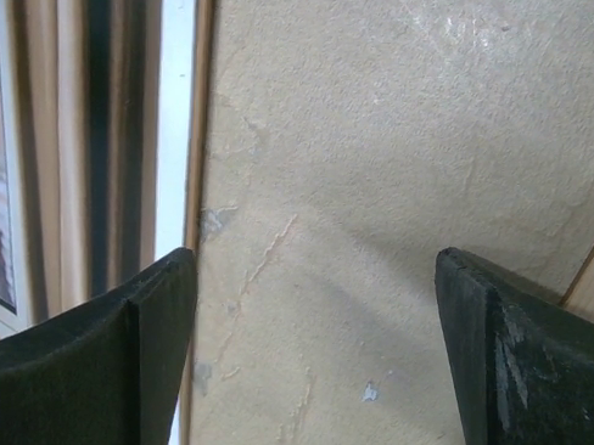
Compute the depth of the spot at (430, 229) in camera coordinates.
0.152 m.
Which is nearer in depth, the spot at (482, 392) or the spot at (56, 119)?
The spot at (482, 392).
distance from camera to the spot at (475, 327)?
0.113 m.
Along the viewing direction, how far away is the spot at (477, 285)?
0.112 m.
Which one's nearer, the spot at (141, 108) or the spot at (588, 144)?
The spot at (588, 144).
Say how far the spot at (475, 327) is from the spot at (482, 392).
0.013 m.
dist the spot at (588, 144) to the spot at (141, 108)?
0.157 m.
